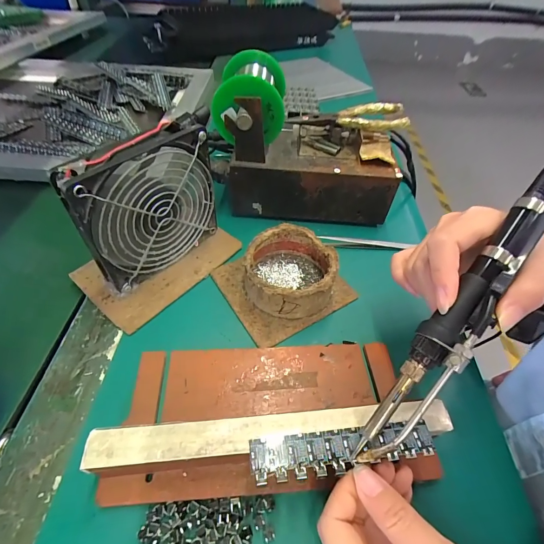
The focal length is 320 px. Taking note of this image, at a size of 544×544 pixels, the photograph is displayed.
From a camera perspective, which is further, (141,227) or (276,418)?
(141,227)

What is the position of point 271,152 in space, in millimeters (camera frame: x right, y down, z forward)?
(-1, -127, 340)

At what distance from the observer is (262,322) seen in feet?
0.932

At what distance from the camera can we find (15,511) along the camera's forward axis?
0.639 feet

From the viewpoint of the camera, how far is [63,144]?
17.77 inches

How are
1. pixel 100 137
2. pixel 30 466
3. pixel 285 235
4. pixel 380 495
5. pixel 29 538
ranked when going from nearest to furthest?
1. pixel 380 495
2. pixel 29 538
3. pixel 30 466
4. pixel 285 235
5. pixel 100 137

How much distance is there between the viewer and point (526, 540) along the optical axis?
200 mm

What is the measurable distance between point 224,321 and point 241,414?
8.4 centimetres

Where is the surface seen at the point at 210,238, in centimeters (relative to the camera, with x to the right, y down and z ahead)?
(-6.7, -3.6, 34.6)

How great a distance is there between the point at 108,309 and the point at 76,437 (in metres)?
0.104

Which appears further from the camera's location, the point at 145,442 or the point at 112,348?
the point at 112,348

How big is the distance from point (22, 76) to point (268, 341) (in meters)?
0.735

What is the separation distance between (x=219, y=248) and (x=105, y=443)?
20.3 centimetres

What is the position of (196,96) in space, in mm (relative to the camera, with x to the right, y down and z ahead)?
(-148, -346, 628)

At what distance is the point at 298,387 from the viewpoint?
9.60 inches

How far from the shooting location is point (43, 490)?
202mm

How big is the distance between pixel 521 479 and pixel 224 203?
0.361m

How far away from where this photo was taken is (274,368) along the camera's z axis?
25.3 centimetres

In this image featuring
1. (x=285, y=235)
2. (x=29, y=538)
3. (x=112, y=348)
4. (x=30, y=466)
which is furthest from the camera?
(x=285, y=235)

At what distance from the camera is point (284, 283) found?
306mm

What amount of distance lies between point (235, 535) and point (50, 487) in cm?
12.2

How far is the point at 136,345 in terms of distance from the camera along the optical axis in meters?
0.264

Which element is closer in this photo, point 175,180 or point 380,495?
point 380,495
